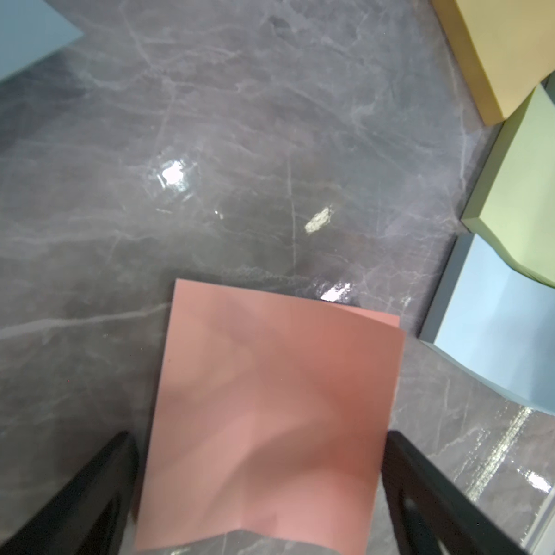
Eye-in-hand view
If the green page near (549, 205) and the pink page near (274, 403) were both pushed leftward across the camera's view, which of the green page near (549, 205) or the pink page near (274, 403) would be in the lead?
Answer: the pink page
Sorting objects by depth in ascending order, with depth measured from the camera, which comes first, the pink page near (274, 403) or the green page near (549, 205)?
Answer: the pink page
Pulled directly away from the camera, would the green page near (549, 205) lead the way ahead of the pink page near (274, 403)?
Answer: yes
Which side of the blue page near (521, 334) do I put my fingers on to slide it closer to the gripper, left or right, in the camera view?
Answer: right
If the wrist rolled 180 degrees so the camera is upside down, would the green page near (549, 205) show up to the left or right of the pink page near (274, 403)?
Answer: left
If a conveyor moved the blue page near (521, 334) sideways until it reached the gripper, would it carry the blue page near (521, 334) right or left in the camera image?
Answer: left
